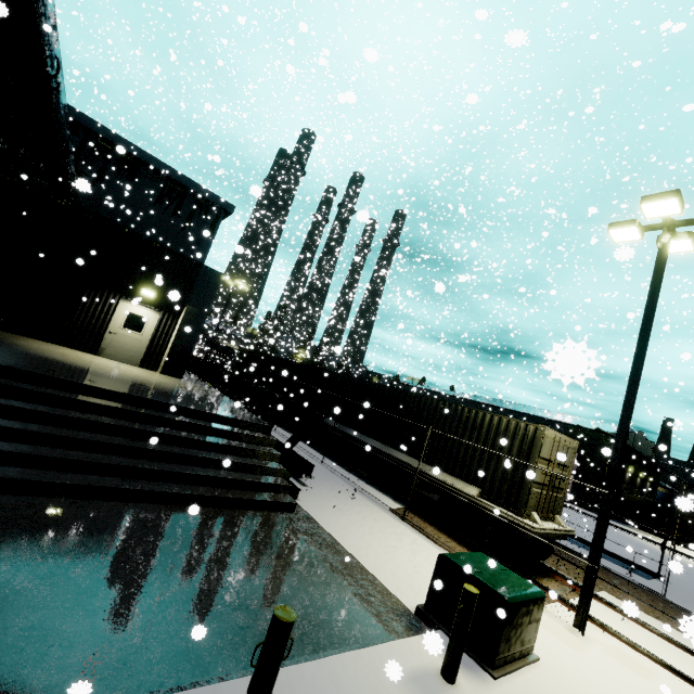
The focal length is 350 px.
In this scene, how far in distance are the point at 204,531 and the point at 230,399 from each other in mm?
8038

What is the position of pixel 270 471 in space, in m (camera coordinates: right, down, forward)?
(-2.06, 3.34, 9.33)

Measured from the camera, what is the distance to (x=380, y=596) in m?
6.23

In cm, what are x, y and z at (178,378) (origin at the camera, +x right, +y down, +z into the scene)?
(-729, 138, 1499)

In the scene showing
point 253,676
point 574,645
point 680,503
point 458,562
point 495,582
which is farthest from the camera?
point 574,645

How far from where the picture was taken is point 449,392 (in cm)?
5491

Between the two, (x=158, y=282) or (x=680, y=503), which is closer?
(x=680, y=503)

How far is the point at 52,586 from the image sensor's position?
4.05 m

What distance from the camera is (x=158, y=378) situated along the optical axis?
12.9m

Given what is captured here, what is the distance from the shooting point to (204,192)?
29125 millimetres

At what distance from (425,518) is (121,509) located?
30.5ft

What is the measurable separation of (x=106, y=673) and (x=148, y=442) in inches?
205

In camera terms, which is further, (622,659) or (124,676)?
(622,659)

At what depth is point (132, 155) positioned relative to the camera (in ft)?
86.0

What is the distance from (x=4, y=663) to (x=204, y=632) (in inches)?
80.6

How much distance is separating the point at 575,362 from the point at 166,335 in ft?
53.4

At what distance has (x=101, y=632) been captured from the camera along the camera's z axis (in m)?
3.68

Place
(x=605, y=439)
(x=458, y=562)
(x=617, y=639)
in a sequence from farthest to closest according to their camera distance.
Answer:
(x=605, y=439), (x=617, y=639), (x=458, y=562)

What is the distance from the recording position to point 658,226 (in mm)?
8867

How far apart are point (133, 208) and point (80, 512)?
93.1ft

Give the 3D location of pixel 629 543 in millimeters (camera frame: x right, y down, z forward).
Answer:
(19423, 13533, 23859)

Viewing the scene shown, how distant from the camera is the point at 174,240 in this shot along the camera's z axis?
95.6 feet

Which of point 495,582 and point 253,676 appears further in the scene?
point 495,582
